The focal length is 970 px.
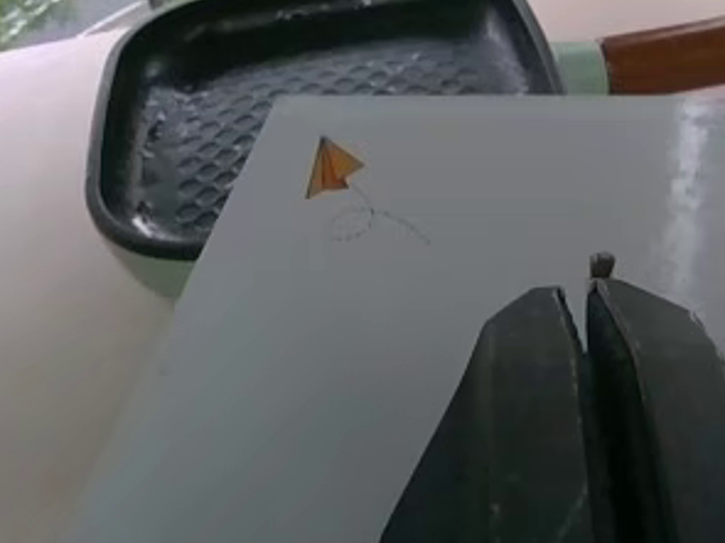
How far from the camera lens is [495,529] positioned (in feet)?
0.204

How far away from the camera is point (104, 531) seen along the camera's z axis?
4.34 inches

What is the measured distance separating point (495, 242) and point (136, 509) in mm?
58

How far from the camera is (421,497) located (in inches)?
2.75

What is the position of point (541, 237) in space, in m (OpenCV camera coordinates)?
(0.025, -0.005, 0.133)

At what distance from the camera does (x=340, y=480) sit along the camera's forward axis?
10.9cm

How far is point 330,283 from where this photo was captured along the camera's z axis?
0.440 ft

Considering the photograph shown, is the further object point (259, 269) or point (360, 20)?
point (360, 20)

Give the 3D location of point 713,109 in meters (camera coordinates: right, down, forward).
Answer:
(0.056, -0.026, 0.146)

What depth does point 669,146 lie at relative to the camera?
0.142 meters

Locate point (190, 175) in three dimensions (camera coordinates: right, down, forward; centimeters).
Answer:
(-5.4, -3.1, 31.7)

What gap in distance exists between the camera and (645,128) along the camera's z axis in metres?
0.145

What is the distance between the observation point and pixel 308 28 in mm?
358

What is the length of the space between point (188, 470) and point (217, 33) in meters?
0.277

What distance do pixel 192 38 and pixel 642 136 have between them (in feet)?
0.840

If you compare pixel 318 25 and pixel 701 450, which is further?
pixel 318 25

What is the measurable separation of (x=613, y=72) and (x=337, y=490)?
0.839ft

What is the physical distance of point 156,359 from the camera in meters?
0.132

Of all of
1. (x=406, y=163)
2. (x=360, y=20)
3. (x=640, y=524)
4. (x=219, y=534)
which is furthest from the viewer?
(x=360, y=20)

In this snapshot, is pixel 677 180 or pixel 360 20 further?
pixel 360 20

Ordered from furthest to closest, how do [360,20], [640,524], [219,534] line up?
[360,20] → [219,534] → [640,524]
